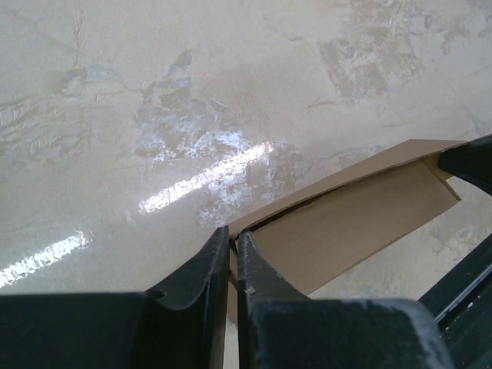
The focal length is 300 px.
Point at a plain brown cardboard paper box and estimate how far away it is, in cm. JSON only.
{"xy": [317, 232], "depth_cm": 19.7}
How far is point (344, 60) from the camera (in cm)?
34.6
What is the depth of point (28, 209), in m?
0.230
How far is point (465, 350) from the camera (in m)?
0.315
